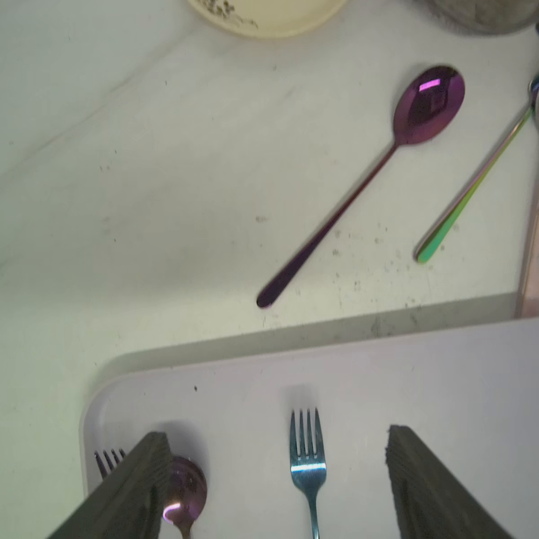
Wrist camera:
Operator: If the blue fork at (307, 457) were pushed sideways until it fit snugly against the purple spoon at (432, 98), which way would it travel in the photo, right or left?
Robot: right
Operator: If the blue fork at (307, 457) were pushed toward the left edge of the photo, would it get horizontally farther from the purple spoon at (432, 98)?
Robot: yes
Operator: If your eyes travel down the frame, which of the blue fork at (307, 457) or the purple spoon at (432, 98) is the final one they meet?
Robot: the blue fork
